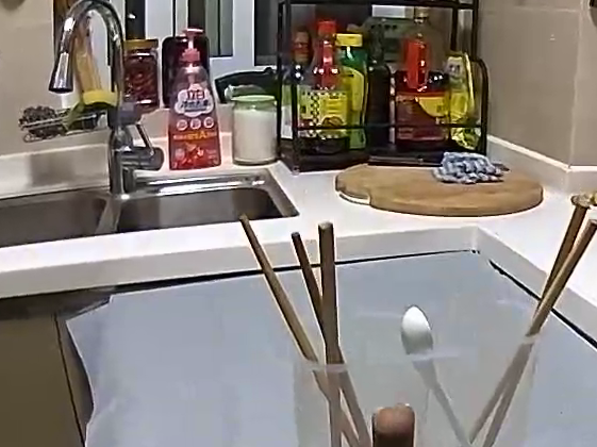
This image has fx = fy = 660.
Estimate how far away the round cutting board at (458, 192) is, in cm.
107.1
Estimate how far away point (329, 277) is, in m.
0.31
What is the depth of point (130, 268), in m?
0.79
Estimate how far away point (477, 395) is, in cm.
38.5
